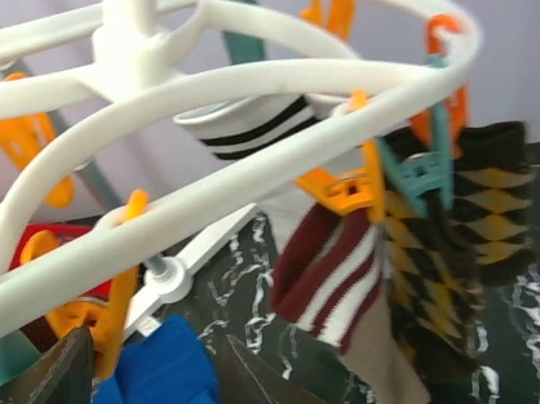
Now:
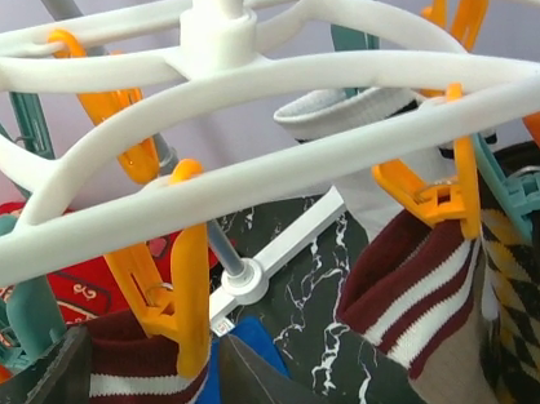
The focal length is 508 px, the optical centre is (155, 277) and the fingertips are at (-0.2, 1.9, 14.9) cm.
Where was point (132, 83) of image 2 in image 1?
[44, 106]
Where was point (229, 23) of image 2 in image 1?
[146, 42]
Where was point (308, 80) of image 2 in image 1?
[223, 92]
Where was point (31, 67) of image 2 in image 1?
out of view
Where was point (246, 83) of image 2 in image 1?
[167, 99]
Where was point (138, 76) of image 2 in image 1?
[50, 99]
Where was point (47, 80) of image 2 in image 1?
out of view
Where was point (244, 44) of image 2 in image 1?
[161, 61]
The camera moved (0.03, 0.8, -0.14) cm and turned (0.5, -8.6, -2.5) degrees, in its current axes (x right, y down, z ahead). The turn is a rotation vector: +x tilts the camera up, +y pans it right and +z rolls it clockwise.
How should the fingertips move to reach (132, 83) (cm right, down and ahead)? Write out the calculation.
Match in image 1: (44, 106)
Lens distortion: too large to triangulate
Depth ≈ 16.8 cm
Right of the camera = (x − centre x) × depth / focal length = (132 − 155) × 16.8 / 508 = -0.8 cm
Down from the camera = (y − centre y) × depth / focal length = (83 − 277) × 16.8 / 508 = -6.4 cm
From the fingertips = (right, down, depth) − fingertips = (-0.8, -6.4, 16.8) − (-0.2, 1.9, 14.9) = (-0.6, -8.3, 1.9) cm
Is that point where the fingertips would close? no
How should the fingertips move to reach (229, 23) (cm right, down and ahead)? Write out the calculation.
Match in image 1: (146, 42)
Lens distortion: small
With the camera's turn undone = (146, 42) rotated by (-0.5, 8.6, 2.5) degrees = (233, 47)
Disparity in y = 47 − 23 = 24 px
Pixels from centre = 47 − 277 = -230 px
Depth = (focal length × move down − pixels from centre × move ahead) / disparity = (508 × 0.8 − (-230) × (-0.14)) / 24 = (406.4 − 32.2) / 24 = 374.2 / 24 = 15.6 cm
Right of the camera = (x − centre x) × depth / focal length = (229 − 155) × 15.6 / 508 = 2.3 cm
Down from the camera = (y − centre y) × depth / focal length = (23 − 277) × 15.6 / 508 = -7.8 cm
From the fingertips = (right, down, depth) − fingertips = (2.3, -7.8, 15.6) − (-0.2, 1.9, 14.9) = (2.5, -9.7, 0.7) cm
Is that point where the fingertips would close? no
